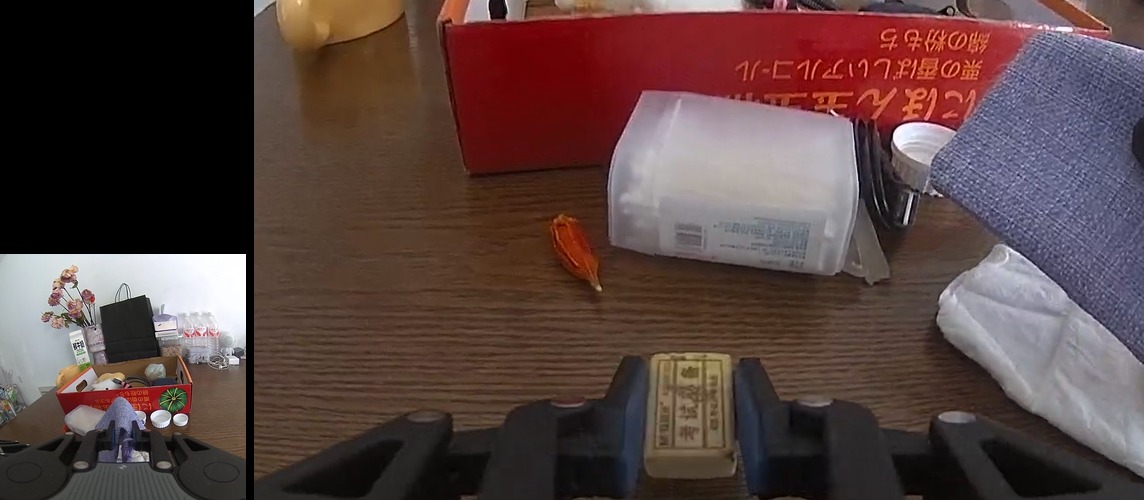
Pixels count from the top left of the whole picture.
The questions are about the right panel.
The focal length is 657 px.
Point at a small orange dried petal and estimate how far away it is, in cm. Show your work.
Pixel: (575, 249)
Edge pixels: (557, 214), (595, 292)
Size in the image = √((595 - 557)² + (292 - 214)²) = 87 px
True size ≈ 3.2 cm
Depth = focal length · true size / size in the image = 657 · 3.2 / 87 = 24.2 cm
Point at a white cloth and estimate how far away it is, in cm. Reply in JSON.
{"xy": [1076, 374], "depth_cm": 18.3}
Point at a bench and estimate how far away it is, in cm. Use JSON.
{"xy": [285, 294], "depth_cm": 21.1}
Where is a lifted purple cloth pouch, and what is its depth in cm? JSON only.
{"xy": [1110, 189], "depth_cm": 16.1}
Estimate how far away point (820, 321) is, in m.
0.215
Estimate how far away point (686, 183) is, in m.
0.213
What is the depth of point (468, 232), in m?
0.245
